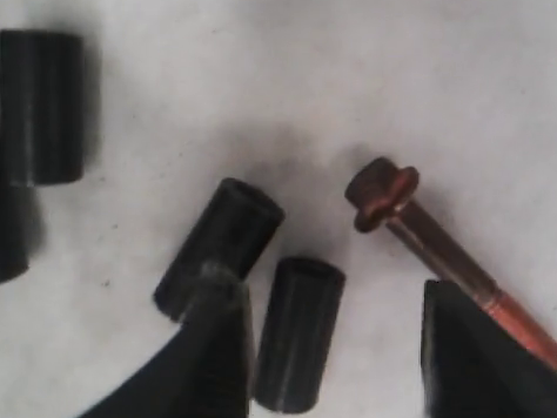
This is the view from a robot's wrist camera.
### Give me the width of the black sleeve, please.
0.7 inches

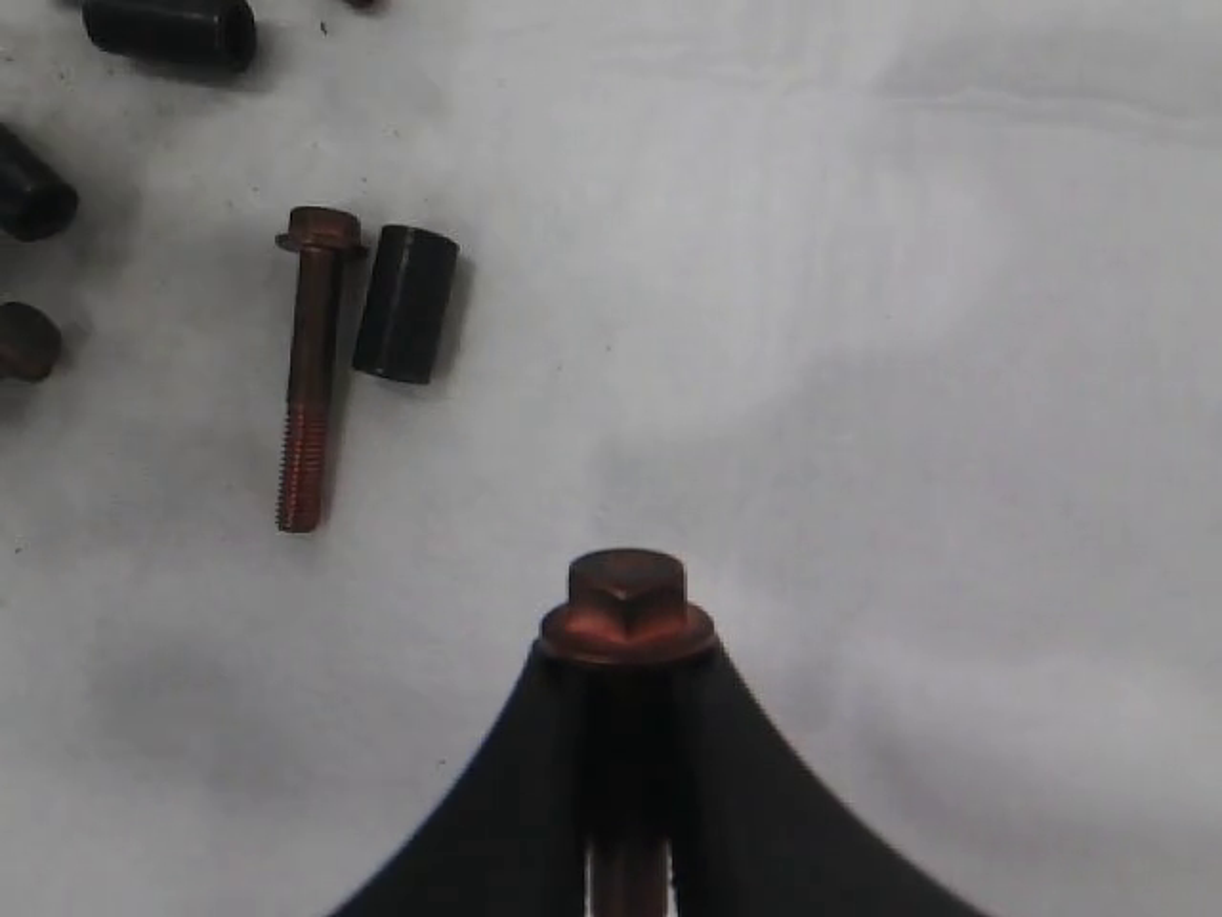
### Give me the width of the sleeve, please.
0.6 inches

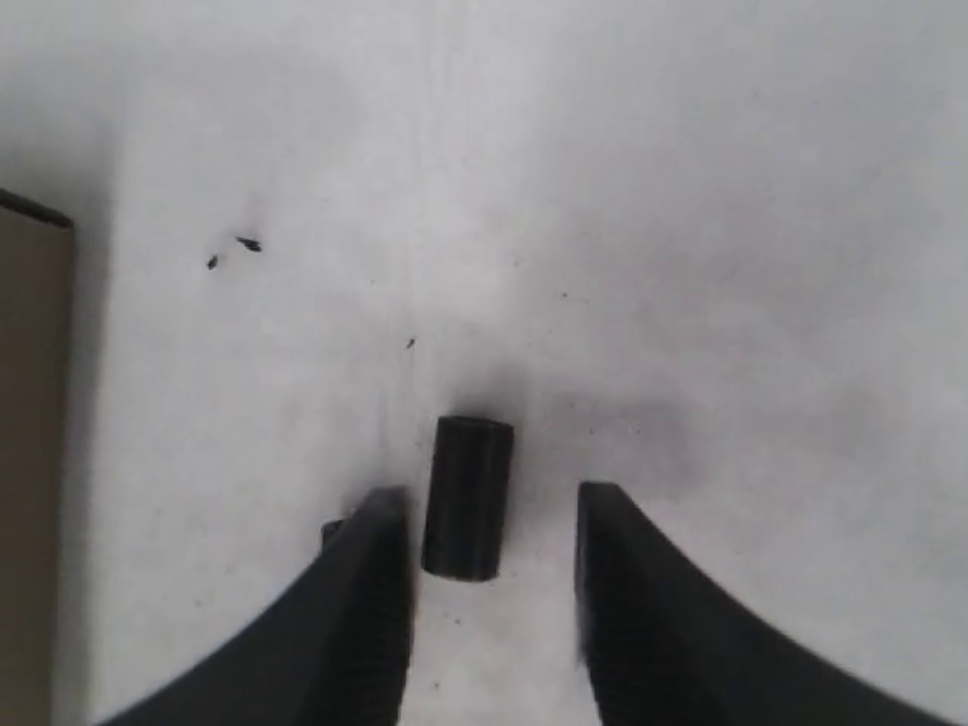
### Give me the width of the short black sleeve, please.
0.7 inches

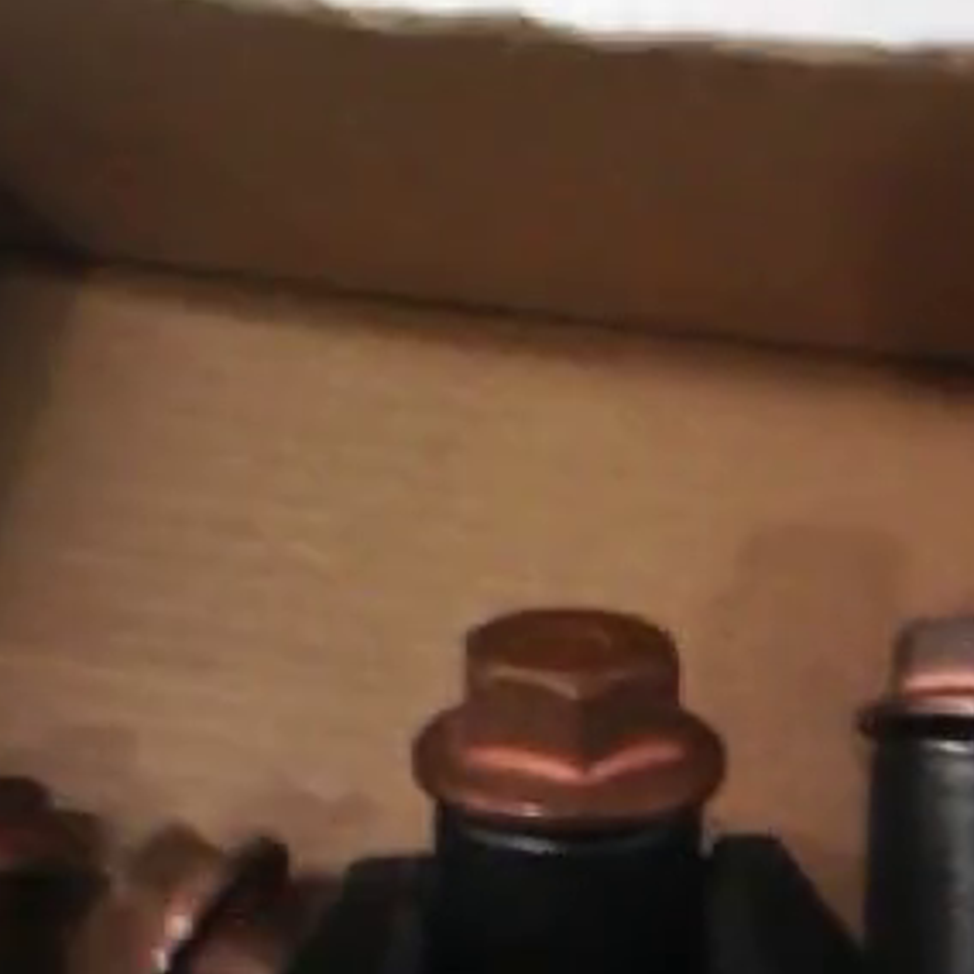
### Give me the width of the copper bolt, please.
0.7 inches

